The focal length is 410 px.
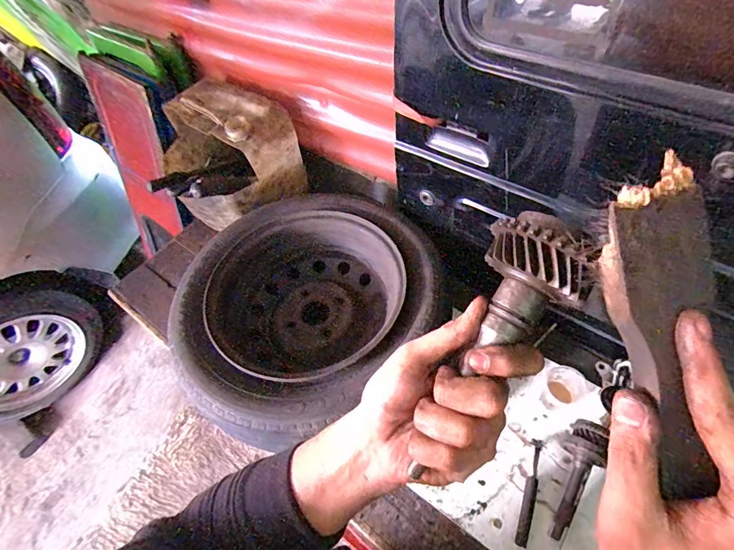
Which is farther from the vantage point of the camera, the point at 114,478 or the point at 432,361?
the point at 114,478

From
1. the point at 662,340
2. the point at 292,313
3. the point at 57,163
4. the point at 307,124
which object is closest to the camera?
the point at 662,340

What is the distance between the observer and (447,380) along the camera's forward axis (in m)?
0.23

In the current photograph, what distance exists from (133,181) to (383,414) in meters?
1.40

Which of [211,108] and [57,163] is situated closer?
[211,108]

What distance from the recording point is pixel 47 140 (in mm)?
1456

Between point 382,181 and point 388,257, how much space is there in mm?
294

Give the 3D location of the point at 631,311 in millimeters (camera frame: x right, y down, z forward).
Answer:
(123, 17, 191)

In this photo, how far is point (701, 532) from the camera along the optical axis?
0.586ft

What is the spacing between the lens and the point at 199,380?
2.248 feet

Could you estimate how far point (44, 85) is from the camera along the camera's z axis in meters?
2.20

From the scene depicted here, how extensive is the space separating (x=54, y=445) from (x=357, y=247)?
1.53 m

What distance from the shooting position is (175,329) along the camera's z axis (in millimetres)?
758

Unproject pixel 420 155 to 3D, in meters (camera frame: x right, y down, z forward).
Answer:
(0.096, -0.215, 0.744)

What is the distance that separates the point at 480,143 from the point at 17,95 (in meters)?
1.50

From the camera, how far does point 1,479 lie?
150.7 cm

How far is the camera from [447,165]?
2.375ft

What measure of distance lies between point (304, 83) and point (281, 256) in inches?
15.12

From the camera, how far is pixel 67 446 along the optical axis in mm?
1579

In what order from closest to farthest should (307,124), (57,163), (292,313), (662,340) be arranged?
(662,340)
(292,313)
(307,124)
(57,163)

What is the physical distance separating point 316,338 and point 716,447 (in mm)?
743

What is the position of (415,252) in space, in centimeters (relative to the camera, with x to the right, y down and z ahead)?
(9.5, -4.4, 81.3)

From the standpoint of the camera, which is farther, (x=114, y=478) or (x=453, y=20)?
(x=114, y=478)
